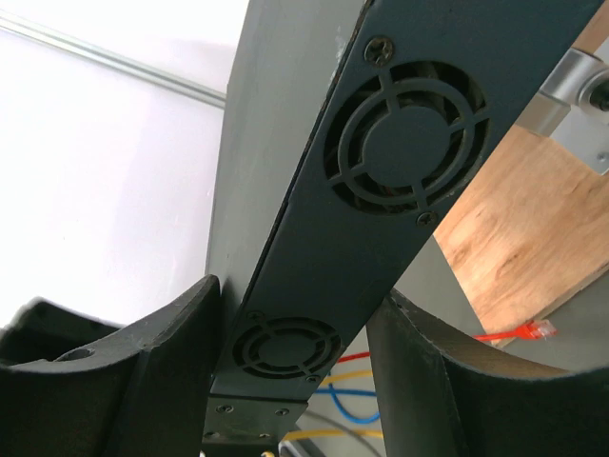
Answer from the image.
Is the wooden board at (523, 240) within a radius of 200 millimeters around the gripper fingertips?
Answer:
no
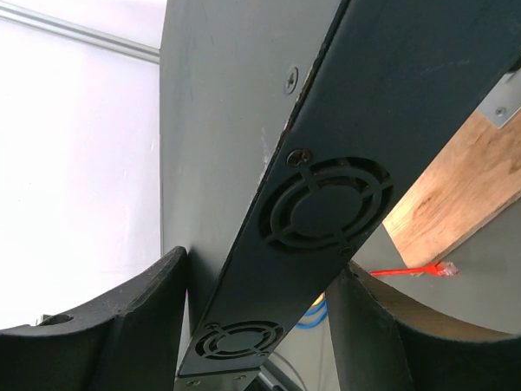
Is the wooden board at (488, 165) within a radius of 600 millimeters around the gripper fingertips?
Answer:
yes
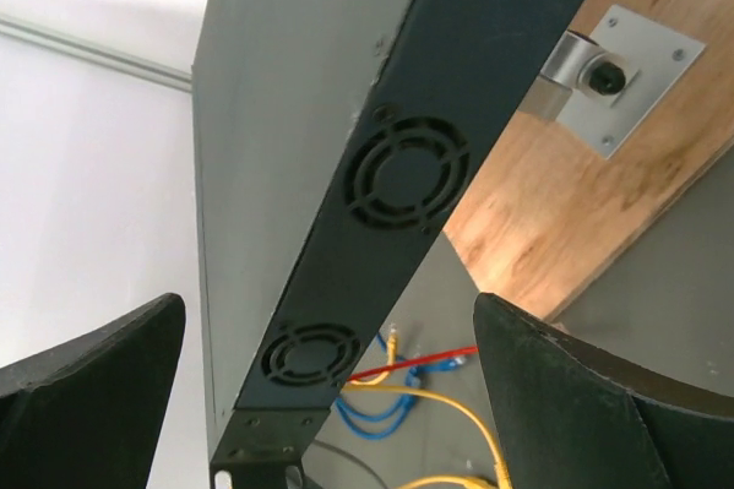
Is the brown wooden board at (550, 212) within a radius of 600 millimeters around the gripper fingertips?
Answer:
yes
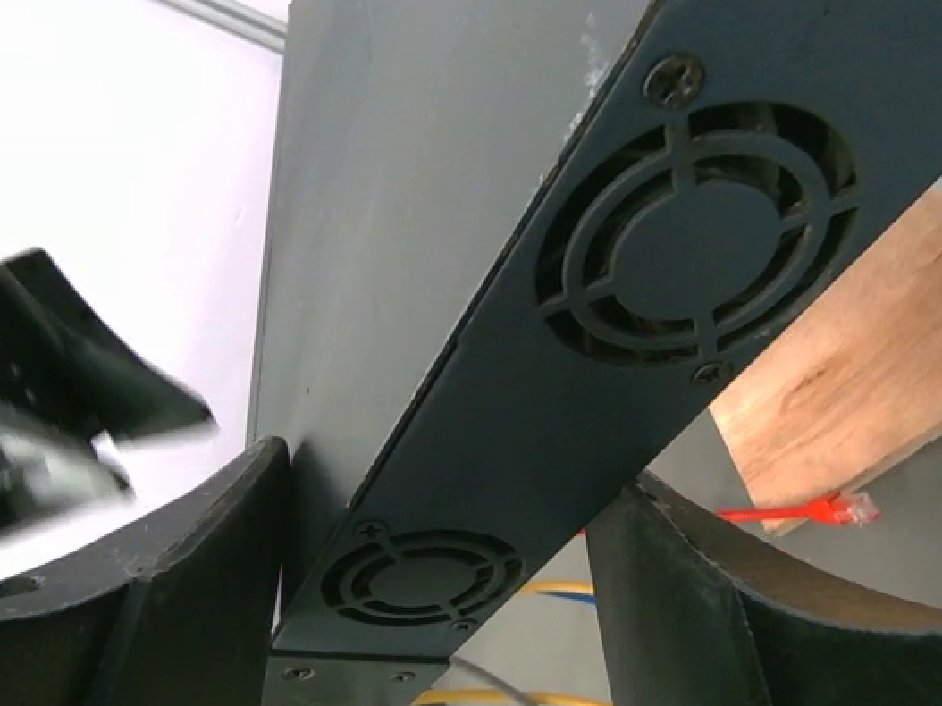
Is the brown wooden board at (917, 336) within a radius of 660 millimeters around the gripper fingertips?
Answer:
yes
